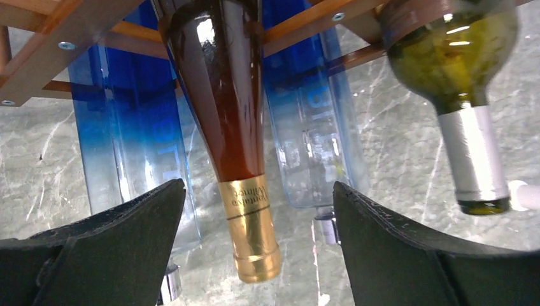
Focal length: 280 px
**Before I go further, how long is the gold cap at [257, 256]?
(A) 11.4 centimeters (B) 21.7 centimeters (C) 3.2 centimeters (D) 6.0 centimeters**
D

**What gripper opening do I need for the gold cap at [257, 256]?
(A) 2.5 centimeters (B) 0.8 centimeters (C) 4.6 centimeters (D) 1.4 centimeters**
A

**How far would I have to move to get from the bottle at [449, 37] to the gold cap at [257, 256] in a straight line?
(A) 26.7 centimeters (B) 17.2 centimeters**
B

